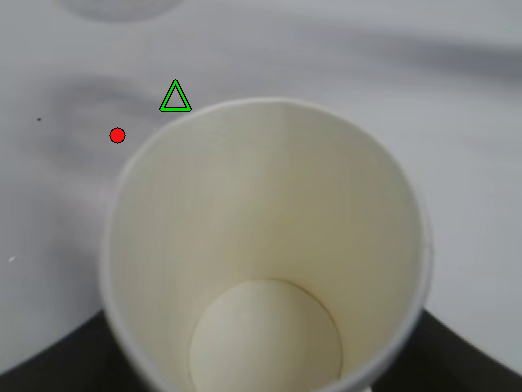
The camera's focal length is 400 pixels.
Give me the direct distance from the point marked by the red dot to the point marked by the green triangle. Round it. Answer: around 6 centimetres
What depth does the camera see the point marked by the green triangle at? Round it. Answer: around 30 centimetres
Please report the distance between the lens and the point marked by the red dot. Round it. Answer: around 27 centimetres
